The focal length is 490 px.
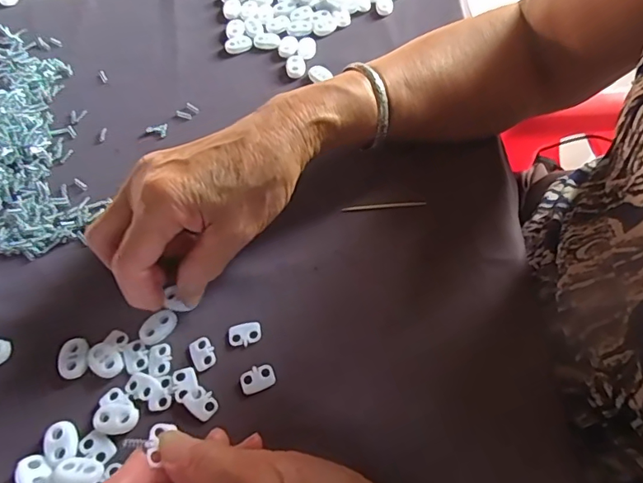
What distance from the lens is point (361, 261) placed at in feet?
1.077

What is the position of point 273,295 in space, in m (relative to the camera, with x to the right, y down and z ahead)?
(-0.028, 0.033, 0.320)

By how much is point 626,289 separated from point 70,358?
0.308 metres

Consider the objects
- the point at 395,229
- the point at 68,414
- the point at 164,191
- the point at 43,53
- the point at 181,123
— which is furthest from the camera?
the point at 43,53

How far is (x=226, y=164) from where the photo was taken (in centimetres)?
27.5

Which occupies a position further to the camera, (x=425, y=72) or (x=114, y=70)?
(x=114, y=70)

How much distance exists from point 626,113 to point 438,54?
0.130 metres

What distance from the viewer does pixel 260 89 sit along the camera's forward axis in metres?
0.405

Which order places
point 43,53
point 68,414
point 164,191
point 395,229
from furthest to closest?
point 43,53, point 395,229, point 68,414, point 164,191

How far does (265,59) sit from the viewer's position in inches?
16.47

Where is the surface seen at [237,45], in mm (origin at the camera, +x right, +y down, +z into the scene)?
(-70, -169, 422)

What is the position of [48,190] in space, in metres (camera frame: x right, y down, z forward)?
(-0.188, -0.038, 0.369)

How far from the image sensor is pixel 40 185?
0.370 meters

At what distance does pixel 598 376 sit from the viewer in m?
0.268

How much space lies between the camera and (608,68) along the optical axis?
31.8 centimetres

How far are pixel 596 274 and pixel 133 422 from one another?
26.8cm

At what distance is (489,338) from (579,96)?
20.1 centimetres

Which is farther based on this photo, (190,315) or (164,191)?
(190,315)

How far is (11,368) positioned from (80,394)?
1.74 inches

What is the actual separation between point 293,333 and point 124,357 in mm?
97

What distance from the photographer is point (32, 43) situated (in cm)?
43.9

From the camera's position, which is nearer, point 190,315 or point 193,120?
point 190,315

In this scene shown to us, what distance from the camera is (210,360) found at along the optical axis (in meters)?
0.303
